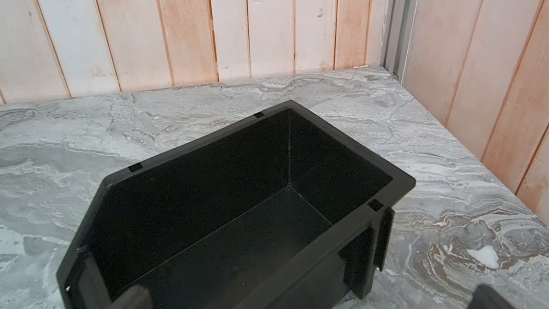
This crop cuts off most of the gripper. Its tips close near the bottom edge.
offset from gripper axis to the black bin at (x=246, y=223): 0.060 metres to the left, 0.107 metres down.
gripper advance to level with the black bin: 0.147 metres.
